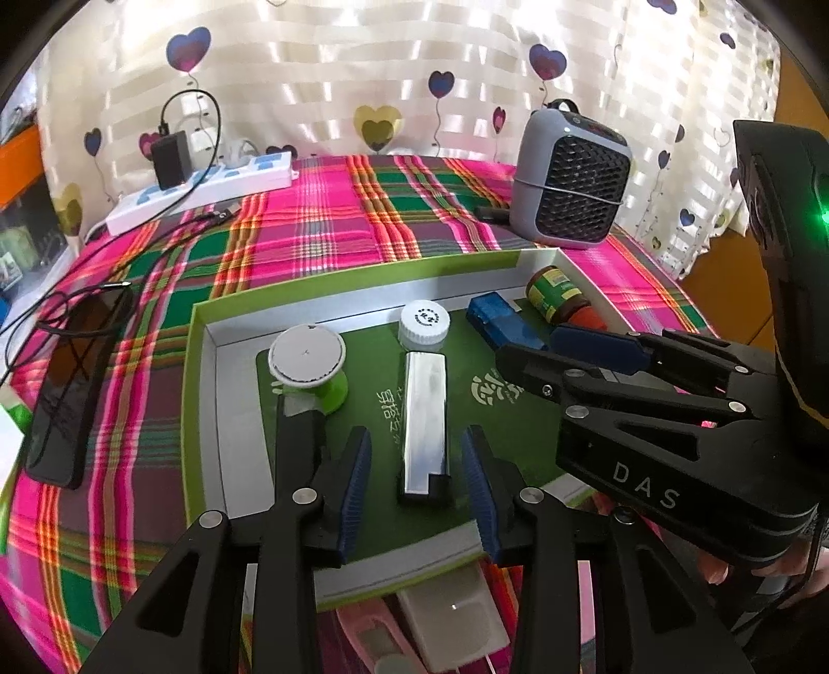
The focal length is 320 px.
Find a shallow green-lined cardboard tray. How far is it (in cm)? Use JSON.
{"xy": [200, 363], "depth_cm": 13.2}
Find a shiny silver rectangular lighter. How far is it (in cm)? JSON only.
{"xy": [426, 415], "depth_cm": 14.4}
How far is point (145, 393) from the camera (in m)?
0.138
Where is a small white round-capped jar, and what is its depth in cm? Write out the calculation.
Location: (424, 324)
Opposite edges: (398, 324), (449, 327)
Size in pixels = sqrt((449 - 398)**2 + (327 - 324)**2) = 51 px
True size ~ 2.7 cm
Distance = focal length * true size / size in pixels = 320 * 2.7 / 51 = 16.9 cm
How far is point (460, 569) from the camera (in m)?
0.095
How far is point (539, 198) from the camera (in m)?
0.234
